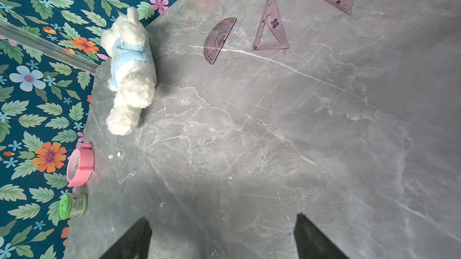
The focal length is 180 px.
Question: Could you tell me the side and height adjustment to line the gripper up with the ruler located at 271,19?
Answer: right 9.2 cm, up 10.8 cm

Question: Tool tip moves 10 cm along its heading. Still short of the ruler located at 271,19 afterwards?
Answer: yes

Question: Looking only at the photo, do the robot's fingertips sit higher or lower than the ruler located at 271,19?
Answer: lower

